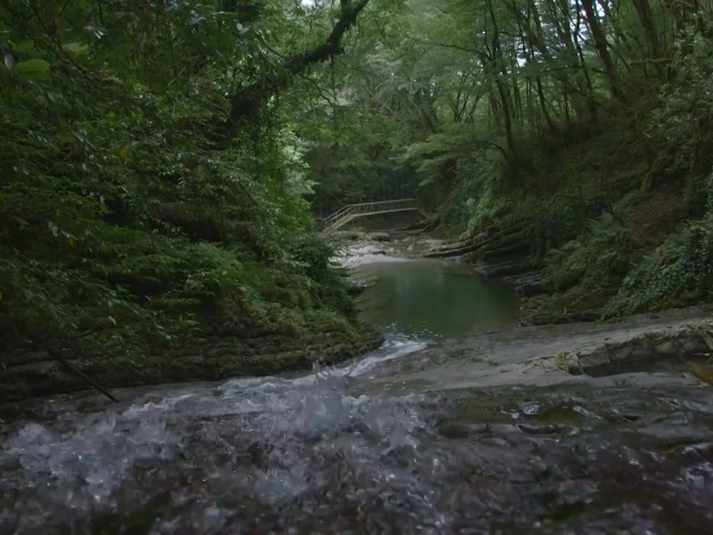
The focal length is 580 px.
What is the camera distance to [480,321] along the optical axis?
13887mm

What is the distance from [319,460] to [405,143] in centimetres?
2319

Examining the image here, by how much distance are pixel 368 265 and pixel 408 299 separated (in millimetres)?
8870

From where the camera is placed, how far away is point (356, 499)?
293 centimetres

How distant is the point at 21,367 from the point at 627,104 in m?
15.2

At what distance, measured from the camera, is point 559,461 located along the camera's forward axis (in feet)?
10.3

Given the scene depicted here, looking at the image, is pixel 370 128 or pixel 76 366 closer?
pixel 76 366

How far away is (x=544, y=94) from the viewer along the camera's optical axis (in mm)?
21543

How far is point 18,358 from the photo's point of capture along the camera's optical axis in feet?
16.8

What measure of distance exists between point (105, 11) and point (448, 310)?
13.3 m

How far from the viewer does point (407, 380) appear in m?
6.53

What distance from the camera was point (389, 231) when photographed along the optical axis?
37384mm

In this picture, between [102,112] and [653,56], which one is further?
[653,56]

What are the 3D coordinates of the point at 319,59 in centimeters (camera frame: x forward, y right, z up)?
(1181, -75, 424)

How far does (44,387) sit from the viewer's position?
5.21 m

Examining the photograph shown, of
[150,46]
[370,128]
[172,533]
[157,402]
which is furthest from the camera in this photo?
[370,128]

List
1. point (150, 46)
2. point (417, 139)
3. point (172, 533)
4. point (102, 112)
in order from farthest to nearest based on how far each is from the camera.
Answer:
point (417, 139) → point (102, 112) → point (150, 46) → point (172, 533)

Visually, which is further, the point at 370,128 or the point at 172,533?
the point at 370,128

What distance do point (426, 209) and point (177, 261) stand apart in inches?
1269

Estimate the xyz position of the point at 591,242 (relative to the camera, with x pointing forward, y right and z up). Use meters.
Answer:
(14.22, 5.75, 0.61)

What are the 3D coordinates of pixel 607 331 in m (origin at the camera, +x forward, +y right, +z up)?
(8.31, 3.59, -0.91)

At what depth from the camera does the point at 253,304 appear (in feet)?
27.0

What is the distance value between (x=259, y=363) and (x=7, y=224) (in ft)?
14.4
